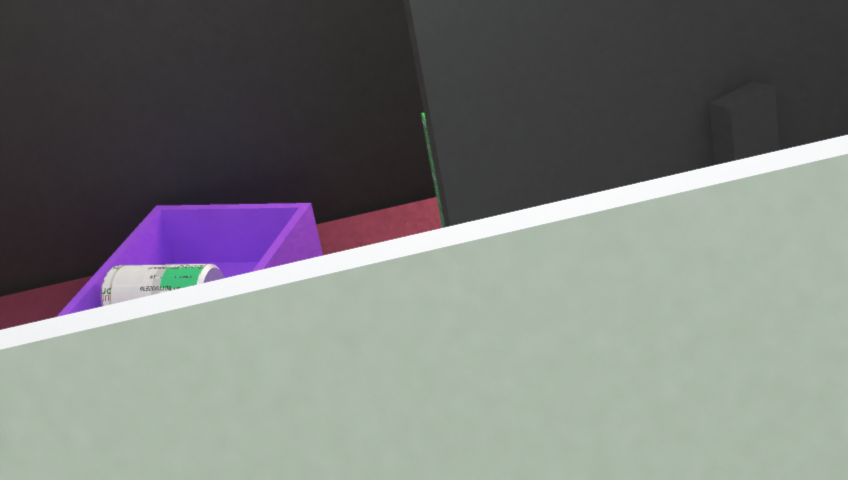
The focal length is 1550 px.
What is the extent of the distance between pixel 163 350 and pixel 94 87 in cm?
107.1

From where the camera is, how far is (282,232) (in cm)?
172.3

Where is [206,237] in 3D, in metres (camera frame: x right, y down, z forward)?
(-0.257, -0.003, 1.831)

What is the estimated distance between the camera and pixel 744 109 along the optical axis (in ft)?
4.37

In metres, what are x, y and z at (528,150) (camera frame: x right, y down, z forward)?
(0.083, -0.071, 1.235)

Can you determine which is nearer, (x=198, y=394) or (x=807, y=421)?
(x=198, y=394)

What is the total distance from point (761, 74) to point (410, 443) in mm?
681

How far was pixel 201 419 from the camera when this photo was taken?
78.9cm

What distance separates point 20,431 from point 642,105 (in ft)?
2.23

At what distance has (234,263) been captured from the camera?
6.020 ft

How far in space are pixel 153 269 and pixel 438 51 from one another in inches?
23.96

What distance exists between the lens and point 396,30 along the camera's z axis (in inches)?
71.42

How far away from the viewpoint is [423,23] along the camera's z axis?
3.733ft

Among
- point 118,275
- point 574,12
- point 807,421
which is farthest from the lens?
point 118,275

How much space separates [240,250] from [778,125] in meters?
0.69

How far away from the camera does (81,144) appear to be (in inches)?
71.30

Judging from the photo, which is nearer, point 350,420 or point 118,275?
point 350,420

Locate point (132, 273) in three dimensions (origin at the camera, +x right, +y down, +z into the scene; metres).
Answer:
(-0.312, 0.036, 1.657)

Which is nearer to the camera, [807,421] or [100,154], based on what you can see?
[807,421]

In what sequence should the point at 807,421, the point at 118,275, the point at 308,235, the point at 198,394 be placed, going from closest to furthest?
the point at 198,394 → the point at 807,421 → the point at 118,275 → the point at 308,235

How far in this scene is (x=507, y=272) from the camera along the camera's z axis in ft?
2.56

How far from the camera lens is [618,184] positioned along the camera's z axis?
4.284 feet

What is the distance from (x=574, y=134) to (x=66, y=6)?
730mm
